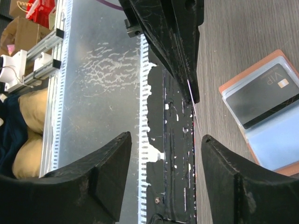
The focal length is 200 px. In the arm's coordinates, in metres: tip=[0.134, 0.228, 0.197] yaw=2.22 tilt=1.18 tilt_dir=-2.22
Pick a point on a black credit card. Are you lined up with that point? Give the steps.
Black credit card: pixel (265, 96)
Going straight down, the gripper lands at: (237, 149)
Offset right in the picture ≈ 0.050 m
Offset up in the picture ≈ 0.069 m
Picture right, in the arm's axes = (cos(yaw), sin(yaw)) = (cos(2.22), sin(2.22)) = (-0.605, 0.797)
Picture up, in the arm's axes = (-sin(yaw), cos(yaw)) = (-0.797, -0.605)
Move = offset right · picture right + offset up · picture up = 0.050 · (-0.605, 0.797) + 0.069 · (-0.797, -0.605) = (-0.085, -0.002) m
Goal = tip + move = (0.134, 0.228) + (-0.085, -0.002) = (0.049, 0.226) m
Length of the move = √((-0.085)² + (-0.002)²) = 0.085 m
Lined up (within 0.02 m)? 0.085 ≥ 0.02, so no
